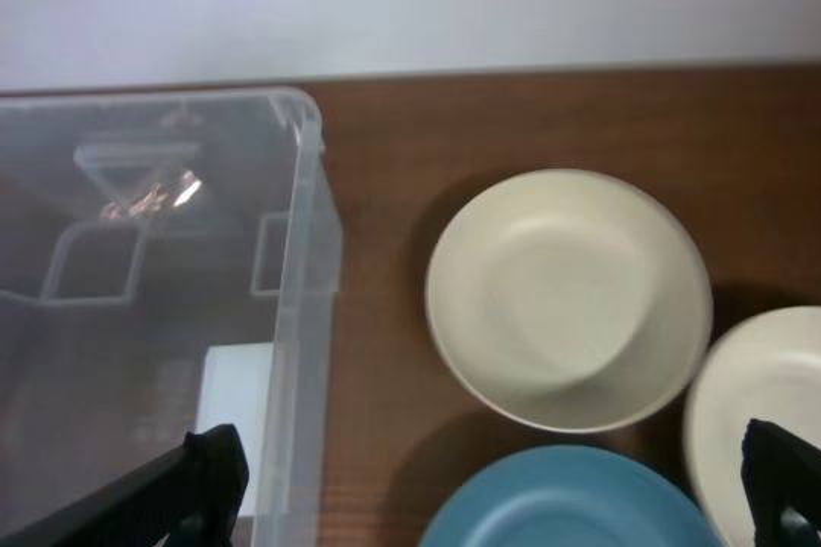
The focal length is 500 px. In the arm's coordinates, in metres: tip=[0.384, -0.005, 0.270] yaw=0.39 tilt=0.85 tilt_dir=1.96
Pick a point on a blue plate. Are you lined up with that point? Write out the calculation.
Blue plate: pixel (566, 496)
Going straight down, the gripper lands at: (483, 482)
Offset right in the image ≈ 0.057 m
Offset up in the image ≈ -0.008 m
Image right, in the arm's axes = (cos(yaw), sin(yaw)) = (cos(0.39), sin(0.39)) = (0.925, 0.380)
Image up, in the arm's axes = (-sin(yaw), cos(yaw)) = (-0.380, 0.925)
Move = offset right * image right + offset up * image up = 0.057 * (0.925, 0.380) + (-0.008) * (-0.380, 0.925) = (0.056, 0.014) m
Target = tip + move = (0.384, -0.005) + (0.056, 0.014) = (0.440, 0.009) m
Length of the move = sqrt(0.056^2 + 0.014^2) = 0.058 m
Lined up (within 0.02 m)? 0.058 >= 0.02, so no
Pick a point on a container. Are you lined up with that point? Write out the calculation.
Container: pixel (171, 227)
Going straight down, the gripper lands at: (483, 482)
Offset right in the image ≈ -0.277 m
Offset up in the image ≈ 0.206 m
Image right, in the arm's axes = (cos(yaw), sin(yaw)) = (cos(0.39), sin(0.39)) = (0.925, 0.380)
Image up, in the arm's axes = (-sin(yaw), cos(yaw)) = (-0.380, 0.925)
Move = offset right * image right + offset up * image up = -0.277 * (0.925, 0.380) + 0.206 * (-0.380, 0.925) = (-0.335, 0.085) m
Target = tip + move = (0.384, -0.005) + (-0.335, 0.085) = (0.049, 0.080) m
Length of the move = sqrt((-0.335)^2 + 0.085^2) = 0.346 m
Lined up (within 0.02 m)? 0.346 >= 0.02, so no
